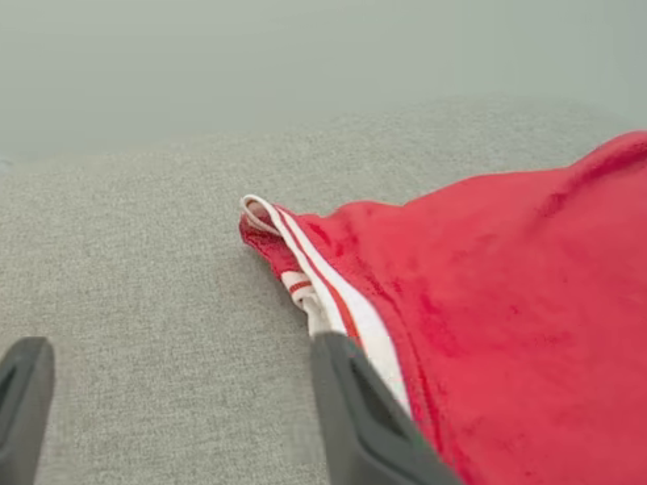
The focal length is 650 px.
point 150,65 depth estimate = 71.5 centimeters.
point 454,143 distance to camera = 41.0 centimeters.
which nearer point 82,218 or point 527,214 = Point 527,214.
